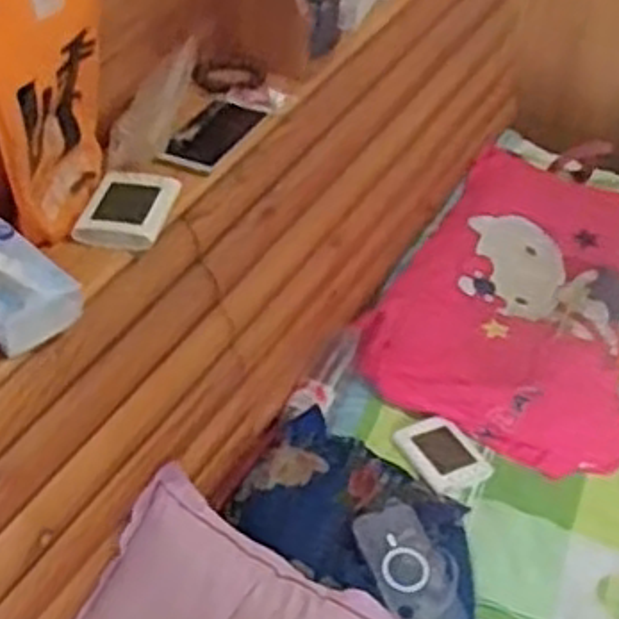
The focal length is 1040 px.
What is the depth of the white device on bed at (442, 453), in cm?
141.3
